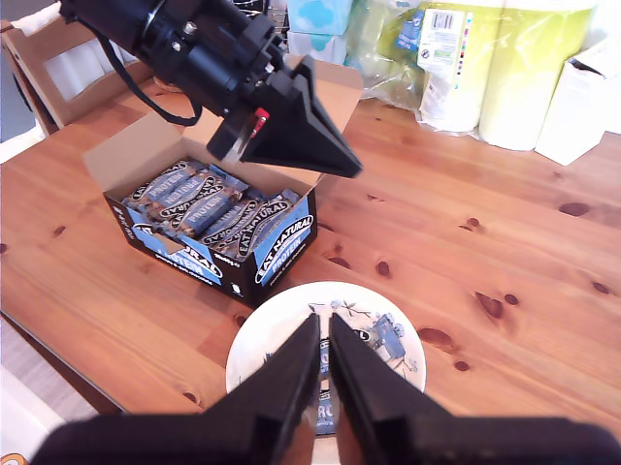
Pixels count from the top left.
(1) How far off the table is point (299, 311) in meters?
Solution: ~0.020 m
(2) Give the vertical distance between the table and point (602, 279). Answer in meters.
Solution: ~0.000 m
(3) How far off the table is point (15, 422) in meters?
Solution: ~0.016 m
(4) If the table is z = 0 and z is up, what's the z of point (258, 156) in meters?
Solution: ~0.268 m
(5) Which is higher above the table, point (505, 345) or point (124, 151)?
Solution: point (124, 151)
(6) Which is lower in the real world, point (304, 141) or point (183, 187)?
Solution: point (183, 187)
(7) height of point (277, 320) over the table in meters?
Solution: ~0.024 m
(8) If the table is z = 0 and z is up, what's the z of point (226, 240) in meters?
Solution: ~0.061 m
